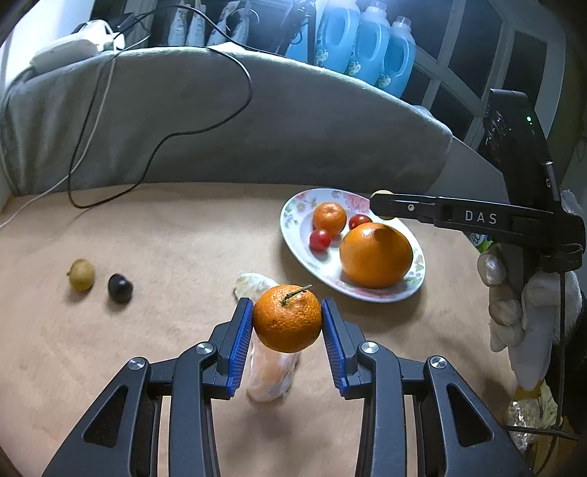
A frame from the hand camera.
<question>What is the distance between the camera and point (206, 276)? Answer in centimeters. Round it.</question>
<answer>20</answer>
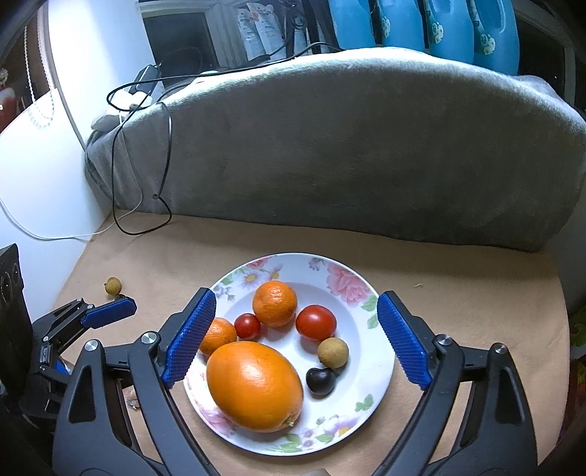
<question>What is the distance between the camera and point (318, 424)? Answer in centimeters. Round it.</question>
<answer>11</answer>
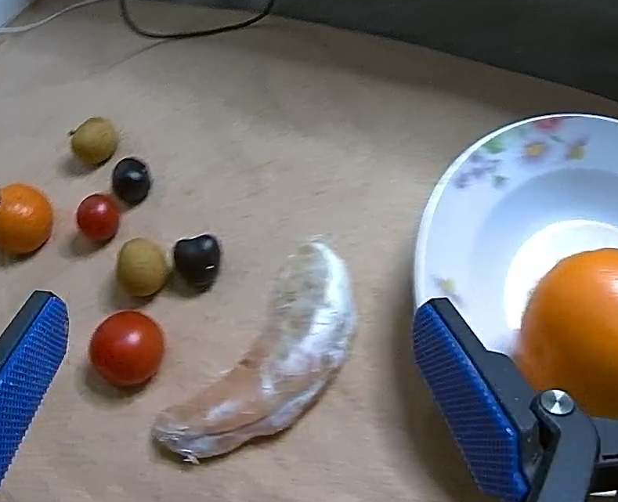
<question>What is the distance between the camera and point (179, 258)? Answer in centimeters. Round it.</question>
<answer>22</answer>
